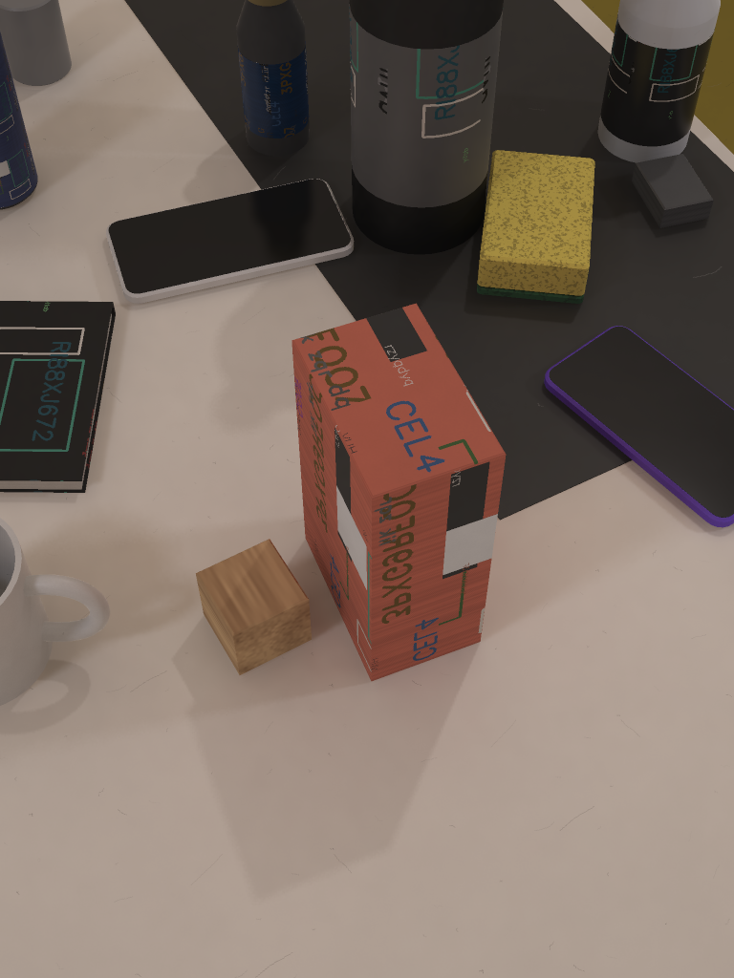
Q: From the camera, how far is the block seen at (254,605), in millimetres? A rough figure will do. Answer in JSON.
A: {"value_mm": 654}
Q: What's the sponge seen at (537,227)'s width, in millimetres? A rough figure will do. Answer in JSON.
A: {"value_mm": 67}
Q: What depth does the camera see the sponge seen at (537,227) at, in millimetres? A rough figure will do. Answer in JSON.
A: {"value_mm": 825}
